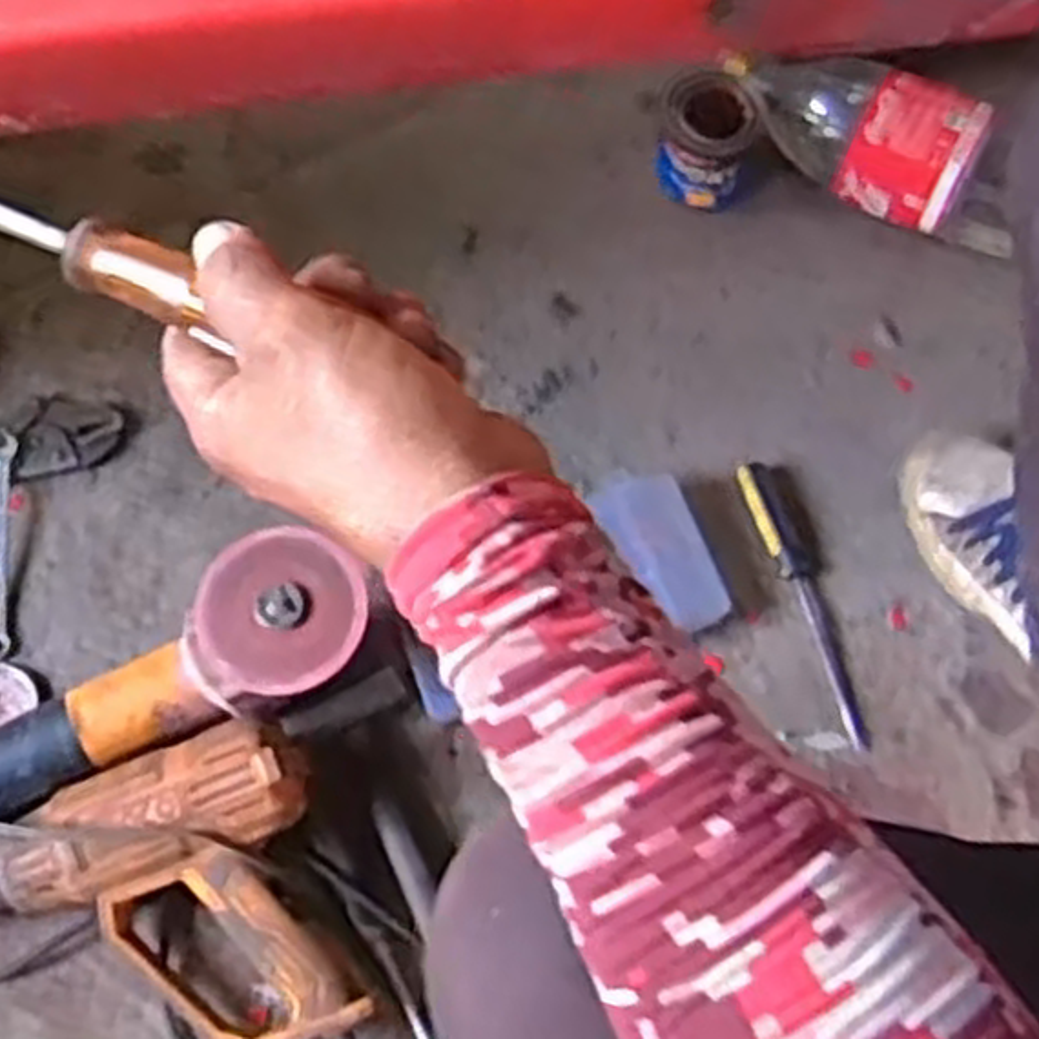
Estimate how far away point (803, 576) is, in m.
0.864
